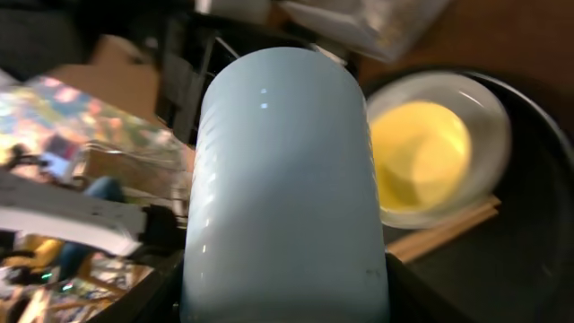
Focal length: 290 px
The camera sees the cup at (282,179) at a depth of 2.8 inches.
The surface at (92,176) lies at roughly 94.7 inches from the camera.
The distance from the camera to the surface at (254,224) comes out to 2.7 inches.
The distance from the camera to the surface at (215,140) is 3.3 inches.
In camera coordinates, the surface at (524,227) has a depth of 9.8 inches.
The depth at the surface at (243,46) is 6.1 inches.
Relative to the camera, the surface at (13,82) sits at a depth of 8.1 inches.
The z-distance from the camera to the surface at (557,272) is 8.9 inches.
